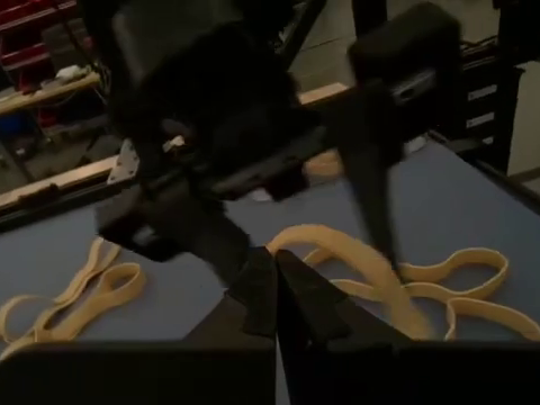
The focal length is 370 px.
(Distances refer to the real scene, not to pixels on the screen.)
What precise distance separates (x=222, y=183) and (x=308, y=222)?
0.218 meters

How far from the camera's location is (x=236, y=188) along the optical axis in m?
0.184

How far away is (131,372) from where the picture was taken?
0.035 meters

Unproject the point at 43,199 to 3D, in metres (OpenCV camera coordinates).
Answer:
(-0.373, -0.005, 0.576)

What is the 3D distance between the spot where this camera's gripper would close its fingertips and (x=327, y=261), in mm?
228

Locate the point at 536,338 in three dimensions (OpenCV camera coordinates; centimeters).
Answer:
(16.0, 8.2, 22.6)

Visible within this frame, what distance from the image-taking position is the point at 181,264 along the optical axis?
15.02 inches

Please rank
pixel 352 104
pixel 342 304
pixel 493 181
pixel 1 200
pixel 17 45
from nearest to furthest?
1. pixel 342 304
2. pixel 352 104
3. pixel 493 181
4. pixel 1 200
5. pixel 17 45

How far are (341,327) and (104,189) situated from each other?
0.563 metres

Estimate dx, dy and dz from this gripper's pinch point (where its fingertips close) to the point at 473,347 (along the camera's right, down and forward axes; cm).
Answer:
(1.6, -0.6, -7.3)

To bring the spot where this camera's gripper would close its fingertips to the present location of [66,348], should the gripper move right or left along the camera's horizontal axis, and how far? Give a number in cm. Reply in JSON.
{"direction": "left", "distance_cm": 2.4}

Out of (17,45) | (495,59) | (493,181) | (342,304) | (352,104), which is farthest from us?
(17,45)

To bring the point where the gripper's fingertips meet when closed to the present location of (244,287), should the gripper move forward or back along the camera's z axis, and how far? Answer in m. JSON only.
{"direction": "back", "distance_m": 0.031}

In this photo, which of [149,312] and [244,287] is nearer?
[244,287]

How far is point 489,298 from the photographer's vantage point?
0.866 ft

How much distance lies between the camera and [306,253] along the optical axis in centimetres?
34.5

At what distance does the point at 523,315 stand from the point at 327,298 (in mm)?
220

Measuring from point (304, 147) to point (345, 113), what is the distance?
0.086 ft

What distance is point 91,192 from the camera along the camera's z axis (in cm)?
55.3

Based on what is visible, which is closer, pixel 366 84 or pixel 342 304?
pixel 342 304

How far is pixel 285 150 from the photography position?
0.171 metres

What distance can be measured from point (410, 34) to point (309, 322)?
0.421ft

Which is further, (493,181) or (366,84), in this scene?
(493,181)

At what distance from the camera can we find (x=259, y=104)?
168 millimetres

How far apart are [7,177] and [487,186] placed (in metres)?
3.890

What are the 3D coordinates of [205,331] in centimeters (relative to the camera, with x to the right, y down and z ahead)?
(-1.1, 2.2, 6.0)

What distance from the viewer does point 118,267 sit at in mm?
379
